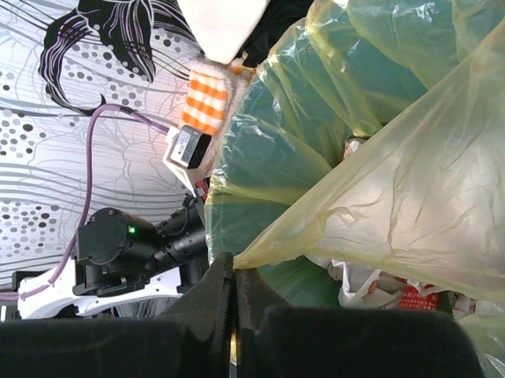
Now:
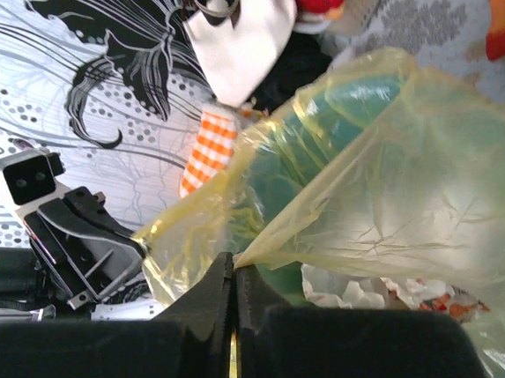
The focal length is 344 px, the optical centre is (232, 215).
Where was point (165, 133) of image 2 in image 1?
[152, 96]
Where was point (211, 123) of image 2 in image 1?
[201, 83]
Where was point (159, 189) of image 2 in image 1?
[150, 156]
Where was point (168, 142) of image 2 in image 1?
[156, 105]
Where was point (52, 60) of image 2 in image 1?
[18, 18]
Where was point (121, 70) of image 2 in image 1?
[97, 27]
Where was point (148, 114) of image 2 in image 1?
[132, 75]
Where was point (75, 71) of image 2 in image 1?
[45, 30]
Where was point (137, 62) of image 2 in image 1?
[115, 16]
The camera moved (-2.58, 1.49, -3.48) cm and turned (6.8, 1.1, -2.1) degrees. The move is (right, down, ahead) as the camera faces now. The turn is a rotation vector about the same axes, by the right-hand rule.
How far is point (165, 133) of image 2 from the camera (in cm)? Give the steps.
Same point in image 1: (152, 96)
Lens distortion: small
Without the rotation = (152, 96) rotated by (-6.8, -1.1, 2.1) degrees = (151, 137)
Parallax in x = 151 − 165 = -14 px
Pixels from centre = 151 − 232 = -81 px
Depth = (focal length × move right − pixels from centre × move ahead) ÷ parallax = (344 × (-2.58) − (-81) × (-3.48)) ÷ (-14) = (-887.52 − 281.88) ÷ (-14) = -1169.4 ÷ (-14) = 83.5 cm
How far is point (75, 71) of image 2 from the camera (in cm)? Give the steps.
Same point in image 1: (45, 30)
Lens distortion: small
Without the rotation = (45, 30) rotated by (-6.8, -1.1, 2.1) degrees = (53, 72)
Parallax in x = 53 − 75 = -22 px
Pixels from centre = 53 − 232 = -179 px
Depth = (focal length × move right − pixels from centre × move ahead) ÷ parallax = (344 × (-2.58) − (-179) × (-3.48)) ÷ (-22) = (-887.52 − 622.92) ÷ (-22) = -1510.44 ÷ (-22) = 68.7 cm
